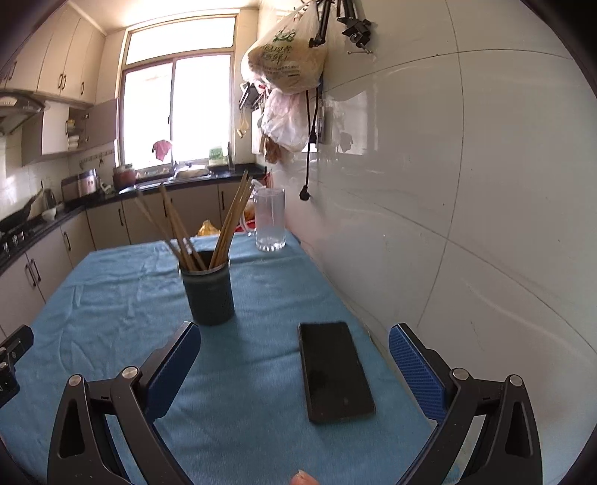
**Question:** I want to know how far the spot at pixel x=104, y=315 is from the camera.
**Answer:** 32.2 centimeters

**Question:** I want to know how far the spot at pixel x=414, y=132 is from the camera.
**Answer:** 30.6 centimeters

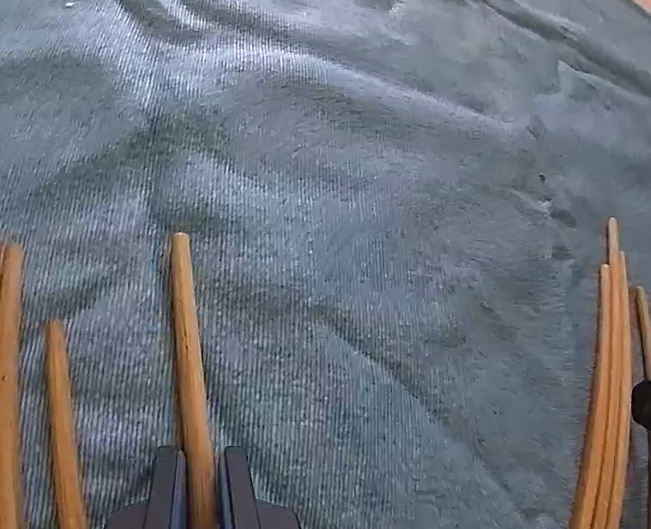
**Question:** I want to know how far the spot at pixel x=220, y=476 is from the camera.
**Answer:** 10.5 centimeters

**Question:** I want to know how far the spot at pixel x=251, y=329 is from the camera.
**Answer:** 14.1 centimeters

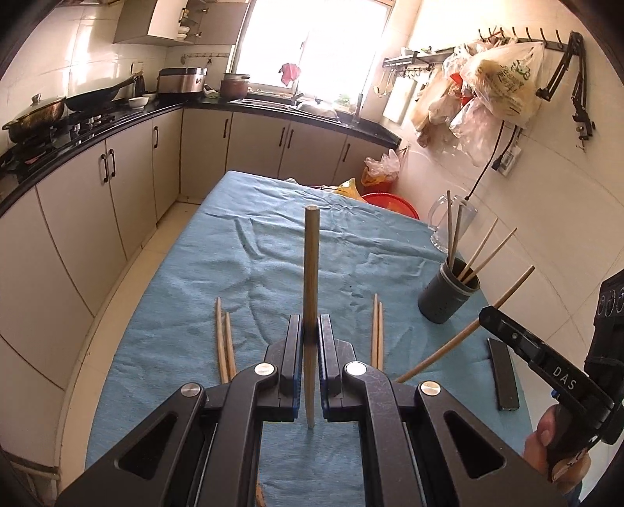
**Question:** I want to know how far the spot at pixel x=190, y=216 is from the camera.
**Answer:** 155.6 centimeters

**Question:** I want to know how far the spot at pixel x=253, y=69 is from the camera.
**Answer:** 149.4 centimeters

